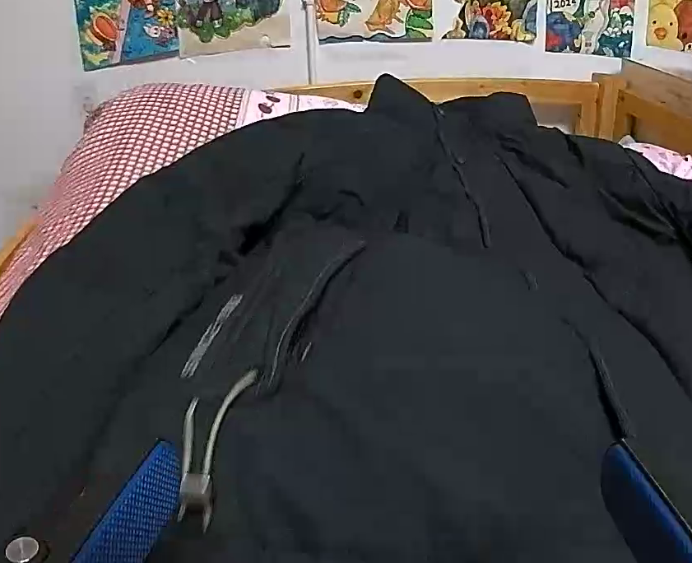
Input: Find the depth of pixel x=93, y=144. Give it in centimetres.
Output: 53.2 cm.
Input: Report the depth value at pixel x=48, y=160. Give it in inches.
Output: 44.7 in.
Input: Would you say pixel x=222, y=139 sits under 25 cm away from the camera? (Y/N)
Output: N.
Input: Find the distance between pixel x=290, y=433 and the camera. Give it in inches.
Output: 6.5 in.
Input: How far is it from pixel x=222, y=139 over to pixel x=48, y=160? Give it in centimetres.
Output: 89.9 cm.
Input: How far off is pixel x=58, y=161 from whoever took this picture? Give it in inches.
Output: 44.9 in.
